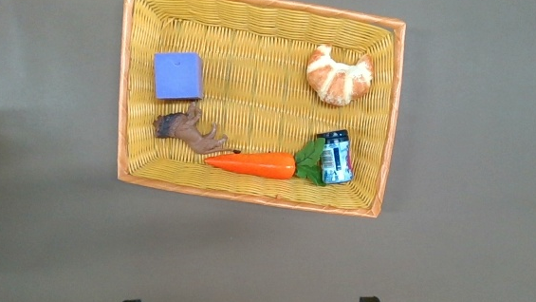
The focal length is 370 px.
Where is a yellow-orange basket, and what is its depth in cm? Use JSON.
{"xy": [267, 5], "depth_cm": 50.5}
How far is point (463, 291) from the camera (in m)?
0.631
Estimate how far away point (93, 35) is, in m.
0.570
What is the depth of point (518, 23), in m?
0.576
